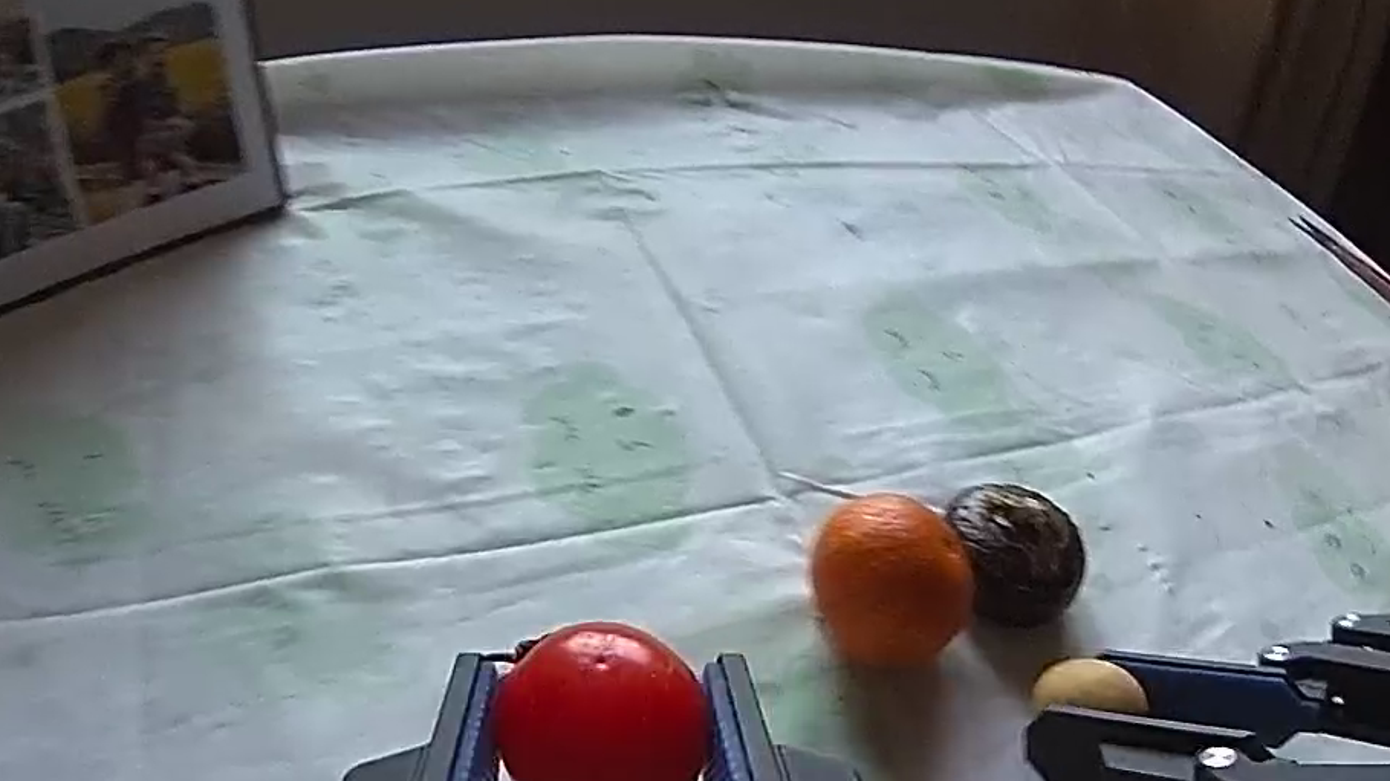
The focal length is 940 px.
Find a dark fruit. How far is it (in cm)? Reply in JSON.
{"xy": [1023, 541], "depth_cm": 21.3}
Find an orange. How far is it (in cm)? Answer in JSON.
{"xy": [887, 569], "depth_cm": 19.3}
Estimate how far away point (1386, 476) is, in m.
0.28
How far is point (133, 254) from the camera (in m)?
0.32
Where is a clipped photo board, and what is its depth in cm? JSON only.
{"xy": [11, 107], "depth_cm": 27.3}
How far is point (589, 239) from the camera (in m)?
0.34
